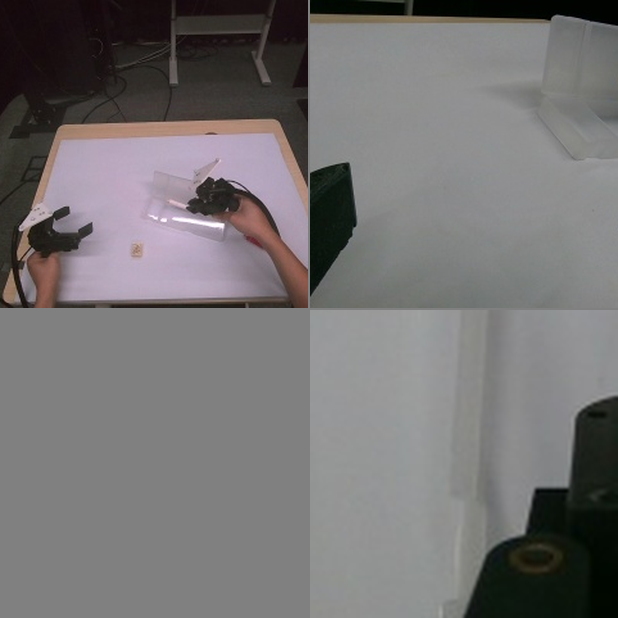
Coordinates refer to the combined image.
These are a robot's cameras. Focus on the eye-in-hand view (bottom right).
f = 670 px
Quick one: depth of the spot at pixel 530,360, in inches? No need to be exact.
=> 7 in
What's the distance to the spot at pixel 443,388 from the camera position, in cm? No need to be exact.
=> 17 cm
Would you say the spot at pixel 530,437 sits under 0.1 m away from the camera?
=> no
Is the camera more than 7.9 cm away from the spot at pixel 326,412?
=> yes
